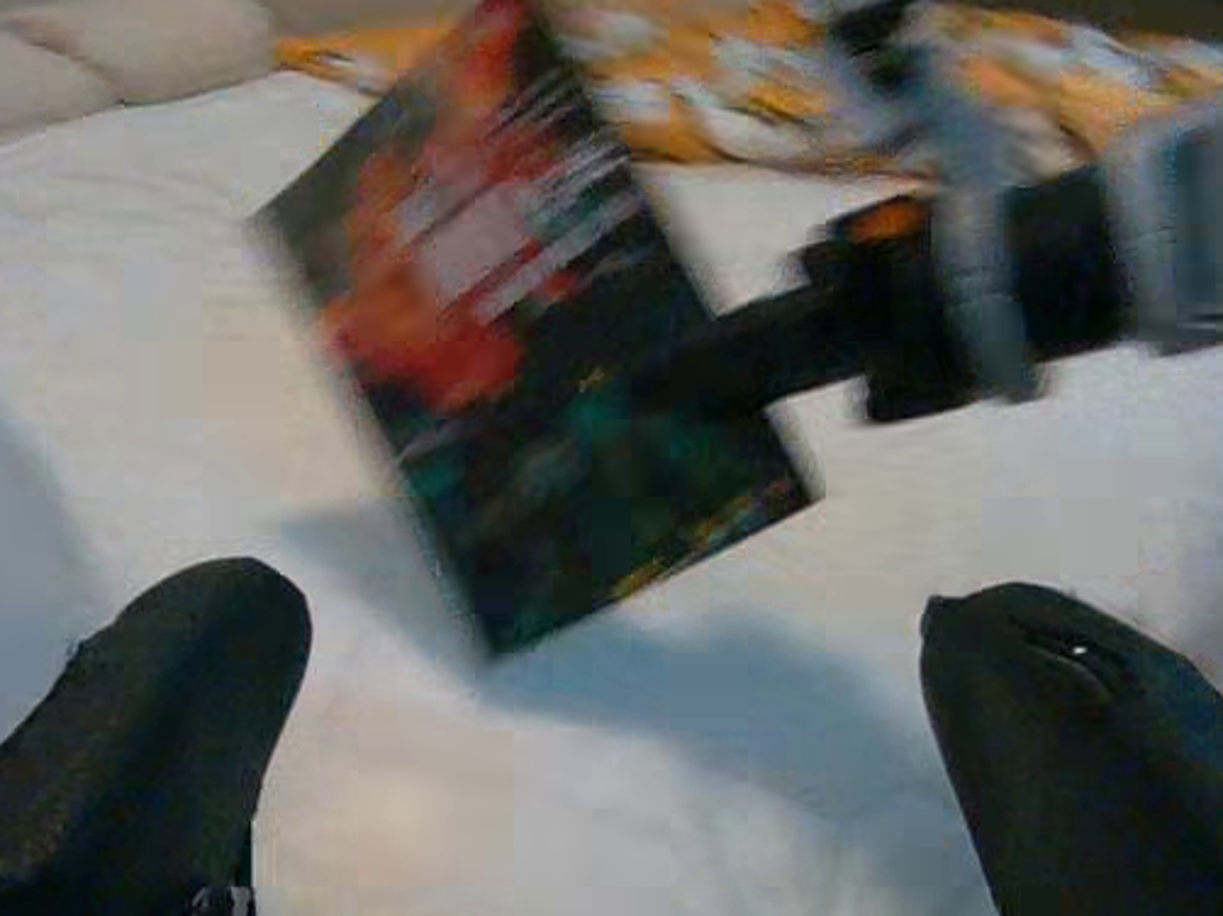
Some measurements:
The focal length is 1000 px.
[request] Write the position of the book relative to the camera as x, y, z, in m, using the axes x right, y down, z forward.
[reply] -0.011, -0.093, 0.341
